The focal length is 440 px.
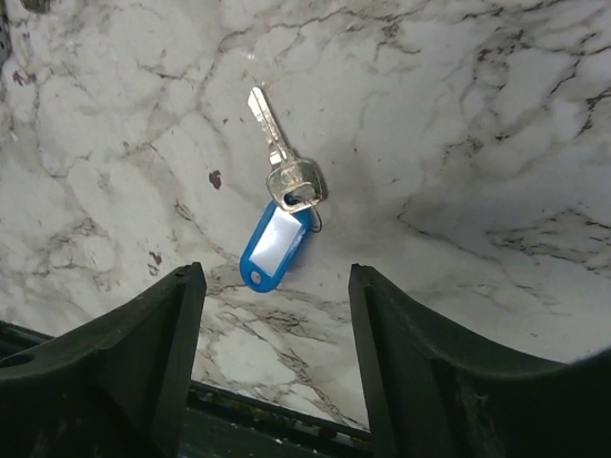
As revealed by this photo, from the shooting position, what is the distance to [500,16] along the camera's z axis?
12.4 centimetres

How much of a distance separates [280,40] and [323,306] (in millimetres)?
117

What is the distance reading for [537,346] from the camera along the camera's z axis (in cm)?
16.2

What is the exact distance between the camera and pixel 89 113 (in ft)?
0.76

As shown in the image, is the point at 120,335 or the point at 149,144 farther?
the point at 149,144

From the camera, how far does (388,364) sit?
87 millimetres

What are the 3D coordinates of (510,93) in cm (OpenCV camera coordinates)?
(6.2, -4.1, 13.1)

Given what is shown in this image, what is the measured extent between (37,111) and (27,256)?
0.473 feet

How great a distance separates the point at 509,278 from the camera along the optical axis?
0.16 m

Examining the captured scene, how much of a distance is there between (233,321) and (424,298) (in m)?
0.11

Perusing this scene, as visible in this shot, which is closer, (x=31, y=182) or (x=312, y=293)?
(x=312, y=293)

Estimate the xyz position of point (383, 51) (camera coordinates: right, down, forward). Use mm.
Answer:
(26, -59, 144)

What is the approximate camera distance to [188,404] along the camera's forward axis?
11.98 inches

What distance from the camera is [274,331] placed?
23.0 centimetres

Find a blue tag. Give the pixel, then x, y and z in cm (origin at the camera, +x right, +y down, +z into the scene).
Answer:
[274,240], at (-1.4, 0.5, 19.2)

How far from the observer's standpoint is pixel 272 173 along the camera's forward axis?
0.18m

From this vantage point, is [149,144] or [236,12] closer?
[236,12]

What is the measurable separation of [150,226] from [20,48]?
12.6cm
